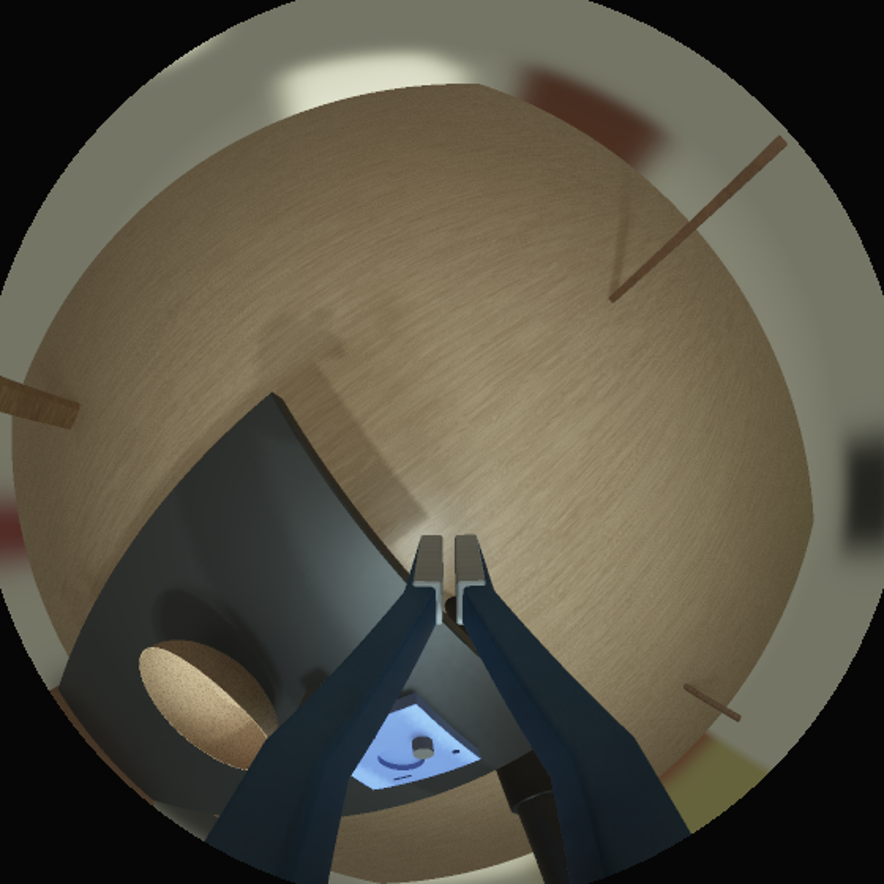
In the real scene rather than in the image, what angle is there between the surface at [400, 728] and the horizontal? ~0 degrees
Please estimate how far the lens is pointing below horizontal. ~81 degrees
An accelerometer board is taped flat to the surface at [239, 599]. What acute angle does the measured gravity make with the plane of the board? ~90 degrees
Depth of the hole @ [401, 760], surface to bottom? ~1.0 centimetres
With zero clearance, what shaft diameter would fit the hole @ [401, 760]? ~5.2 centimetres
